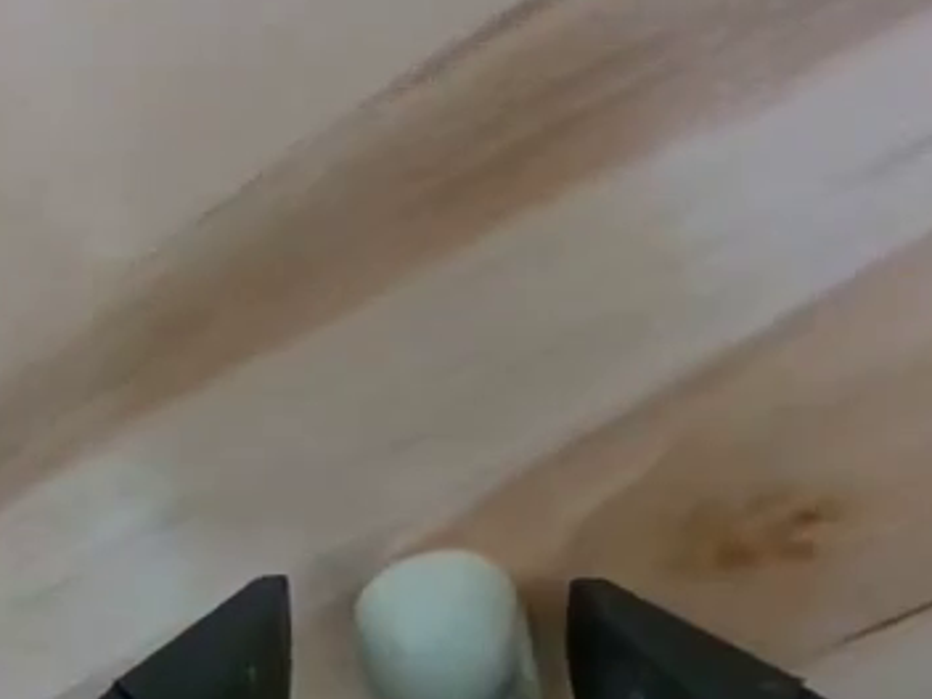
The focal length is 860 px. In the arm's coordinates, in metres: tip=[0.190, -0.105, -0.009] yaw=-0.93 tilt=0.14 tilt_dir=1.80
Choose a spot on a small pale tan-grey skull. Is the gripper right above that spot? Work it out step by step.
Small pale tan-grey skull: at (451, 652)
Going straight down, the gripper lands at: (433, 615)
Gap right in the image ≈ 0.002 m
Gap up in the image ≈ -0.002 m
Image right, in the arm's axes = (cos(yaw), sin(yaw)) = (cos(-0.93), sin(-0.93)) = (0.598, -0.802)
Image up, in the arm's axes = (-sin(yaw), cos(yaw)) = (0.802, 0.598)
Move = gap right * image right + gap up * image up = 0.002 * (0.598, -0.802) + (-0.002) * (0.802, 0.598) = (0.000, -0.003) m
New position = tip + move = (0.190, -0.105) + (0.000, -0.003) = (0.190, -0.108) m
Length of the move = sqrt(0.000^2 + (-0.003)^2) = 0.003 m
Lined up (within 0.02 m)? 0.003 < 0.02, so yes
